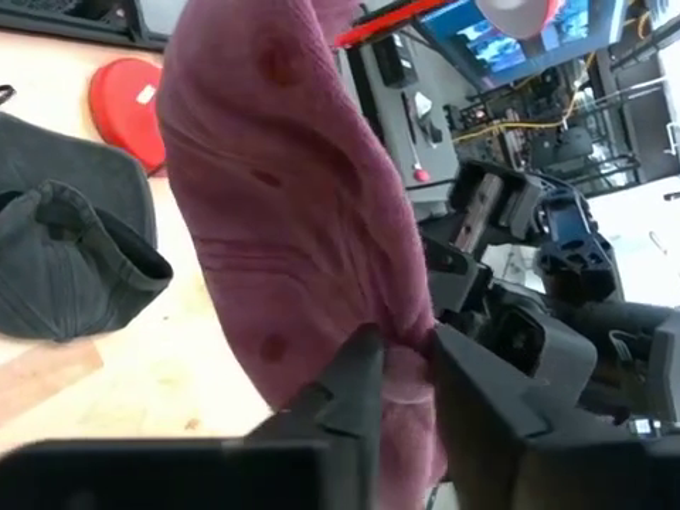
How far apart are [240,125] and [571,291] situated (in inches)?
11.24

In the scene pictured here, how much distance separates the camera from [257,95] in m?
0.107

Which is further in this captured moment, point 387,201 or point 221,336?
point 221,336

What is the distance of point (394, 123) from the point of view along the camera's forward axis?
1072 mm

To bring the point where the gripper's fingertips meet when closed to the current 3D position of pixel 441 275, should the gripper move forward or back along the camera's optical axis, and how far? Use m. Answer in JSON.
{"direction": "forward", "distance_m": 0.137}

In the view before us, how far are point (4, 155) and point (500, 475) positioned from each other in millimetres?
497

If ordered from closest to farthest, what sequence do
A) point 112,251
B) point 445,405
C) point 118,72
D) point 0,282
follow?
point 445,405, point 0,282, point 112,251, point 118,72

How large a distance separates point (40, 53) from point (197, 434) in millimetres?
463

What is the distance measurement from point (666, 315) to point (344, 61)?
98.5 cm

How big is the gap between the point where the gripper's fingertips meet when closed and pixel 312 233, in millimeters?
35

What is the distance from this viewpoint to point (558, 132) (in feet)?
12.373

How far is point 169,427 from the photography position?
1.746ft

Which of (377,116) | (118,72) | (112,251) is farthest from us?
(377,116)

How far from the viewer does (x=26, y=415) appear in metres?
0.410

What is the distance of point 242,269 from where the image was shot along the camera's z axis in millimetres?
126

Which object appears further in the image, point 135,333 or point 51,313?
point 135,333

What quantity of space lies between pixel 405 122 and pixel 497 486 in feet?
3.761

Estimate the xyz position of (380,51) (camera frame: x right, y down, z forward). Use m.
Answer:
(0.094, -0.472, 1.062)

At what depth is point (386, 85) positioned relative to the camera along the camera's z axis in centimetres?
108.4

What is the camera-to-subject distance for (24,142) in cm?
43.9

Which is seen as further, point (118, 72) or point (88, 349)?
point (118, 72)

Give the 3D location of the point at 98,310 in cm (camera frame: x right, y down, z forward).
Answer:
(-23.8, 5.5, 46.0)

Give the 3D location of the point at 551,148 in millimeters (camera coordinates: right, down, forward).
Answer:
(1793, -907, 3801)

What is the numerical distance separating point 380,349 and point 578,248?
28.2cm

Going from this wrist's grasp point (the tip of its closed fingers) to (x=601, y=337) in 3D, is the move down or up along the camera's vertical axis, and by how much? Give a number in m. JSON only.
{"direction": "down", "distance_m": 0.029}

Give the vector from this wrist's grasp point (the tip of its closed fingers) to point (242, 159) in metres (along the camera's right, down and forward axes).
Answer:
(-0.039, -0.044, 0.008)

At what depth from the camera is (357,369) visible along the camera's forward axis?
0.079 metres
